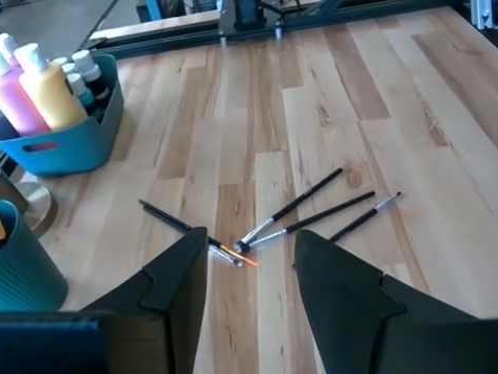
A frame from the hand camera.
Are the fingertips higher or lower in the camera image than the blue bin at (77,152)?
Lower
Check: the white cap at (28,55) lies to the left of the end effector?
Yes
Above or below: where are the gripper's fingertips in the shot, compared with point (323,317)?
Above
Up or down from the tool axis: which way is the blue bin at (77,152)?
down
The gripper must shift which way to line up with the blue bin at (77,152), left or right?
left
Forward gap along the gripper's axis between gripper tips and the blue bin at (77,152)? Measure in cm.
32.9
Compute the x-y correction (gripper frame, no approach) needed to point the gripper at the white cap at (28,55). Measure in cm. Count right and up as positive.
[-22.5, 6.9]
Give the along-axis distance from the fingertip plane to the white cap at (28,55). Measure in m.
0.301
